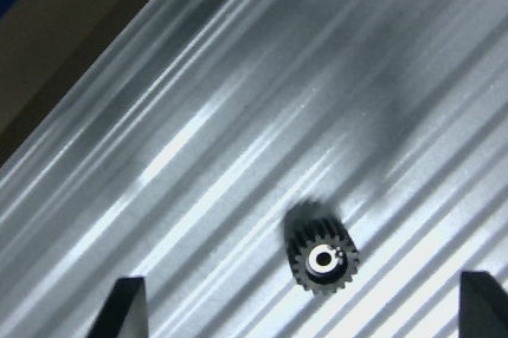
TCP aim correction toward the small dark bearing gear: Right: 8 millimeters, up: 4 millimeters.
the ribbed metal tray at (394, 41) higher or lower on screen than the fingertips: Higher.
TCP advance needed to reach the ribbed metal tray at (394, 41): 21 millimeters.
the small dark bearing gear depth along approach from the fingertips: 14 millimeters.
